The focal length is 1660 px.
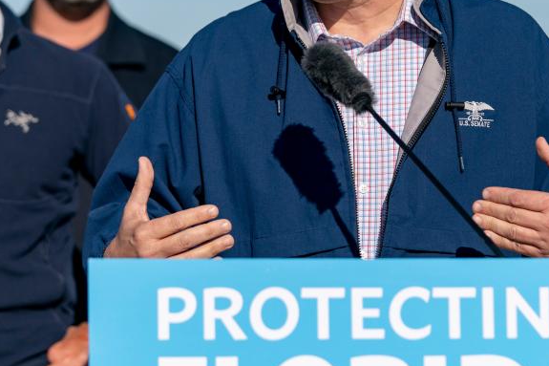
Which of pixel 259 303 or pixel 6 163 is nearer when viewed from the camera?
pixel 259 303

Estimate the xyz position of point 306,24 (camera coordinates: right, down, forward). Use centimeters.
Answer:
(8, -39, 409)

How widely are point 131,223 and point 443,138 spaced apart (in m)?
0.84

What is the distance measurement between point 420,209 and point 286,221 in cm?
31

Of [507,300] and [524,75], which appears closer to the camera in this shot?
[507,300]

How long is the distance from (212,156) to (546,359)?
3.83ft

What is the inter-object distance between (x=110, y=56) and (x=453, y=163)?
9.75ft

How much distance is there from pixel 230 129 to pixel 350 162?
0.99 feet

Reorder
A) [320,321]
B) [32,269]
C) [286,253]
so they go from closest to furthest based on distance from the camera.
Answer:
[320,321]
[286,253]
[32,269]

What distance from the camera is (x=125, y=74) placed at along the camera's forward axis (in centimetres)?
654

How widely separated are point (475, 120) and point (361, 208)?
0.34 metres

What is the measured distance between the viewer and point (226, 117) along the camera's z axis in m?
3.96

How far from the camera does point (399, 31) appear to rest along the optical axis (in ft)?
13.3

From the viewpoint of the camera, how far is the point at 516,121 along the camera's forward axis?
12.8 ft

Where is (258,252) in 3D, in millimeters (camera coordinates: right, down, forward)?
(-38, 163, 3891)

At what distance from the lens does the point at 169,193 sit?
12.9 ft

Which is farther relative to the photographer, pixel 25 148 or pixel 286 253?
pixel 25 148

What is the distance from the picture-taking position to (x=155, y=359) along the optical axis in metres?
3.08

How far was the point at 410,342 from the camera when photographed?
3.08m

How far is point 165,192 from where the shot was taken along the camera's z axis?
12.8 ft

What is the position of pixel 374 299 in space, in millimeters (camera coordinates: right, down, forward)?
(186, 216, 3073)

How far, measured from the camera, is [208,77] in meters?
4.04

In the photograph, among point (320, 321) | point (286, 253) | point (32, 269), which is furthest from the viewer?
point (32, 269)
